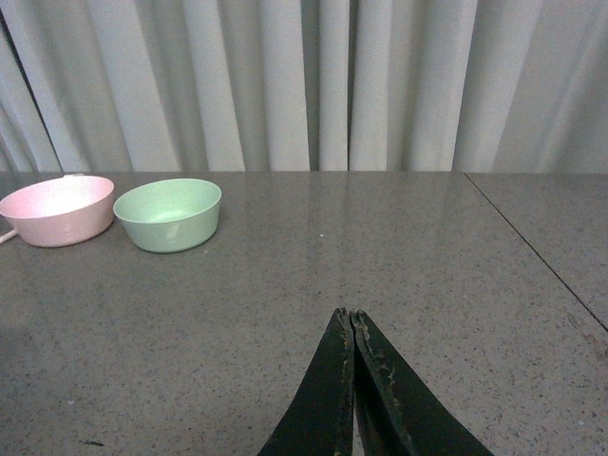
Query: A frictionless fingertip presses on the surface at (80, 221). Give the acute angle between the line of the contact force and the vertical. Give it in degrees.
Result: 78
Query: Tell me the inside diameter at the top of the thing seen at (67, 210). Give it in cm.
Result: 11
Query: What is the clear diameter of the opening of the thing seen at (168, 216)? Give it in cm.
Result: 12
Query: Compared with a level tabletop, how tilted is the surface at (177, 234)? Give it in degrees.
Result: 74
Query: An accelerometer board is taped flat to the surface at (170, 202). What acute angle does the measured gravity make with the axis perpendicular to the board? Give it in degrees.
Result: 69
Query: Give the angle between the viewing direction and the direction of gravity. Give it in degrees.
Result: 61
